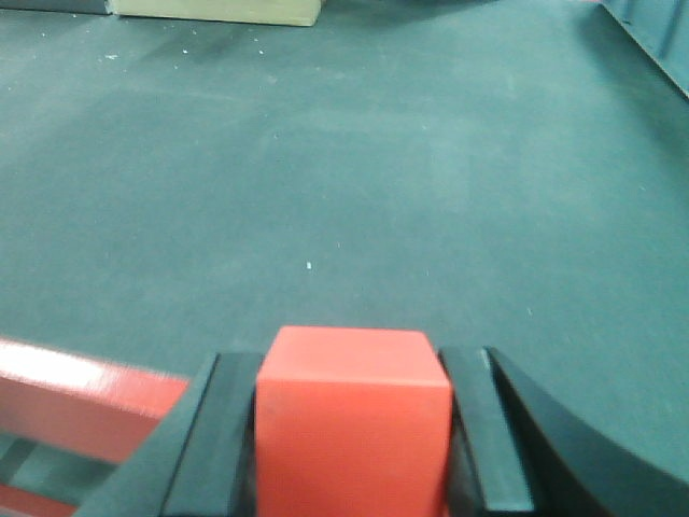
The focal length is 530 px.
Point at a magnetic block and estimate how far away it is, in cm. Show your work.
Location: (355, 401)
Endpoints: (256, 422), (450, 422)
Size in pixels = 450 - 256 = 194 px
Physical size ~ 3.5 cm
Depth = focal length * physical size / size in pixels = 530 * 3.5 / 194 = 9.6 cm
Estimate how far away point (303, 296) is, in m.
0.50
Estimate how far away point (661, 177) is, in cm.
66.2
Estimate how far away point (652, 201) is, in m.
0.62
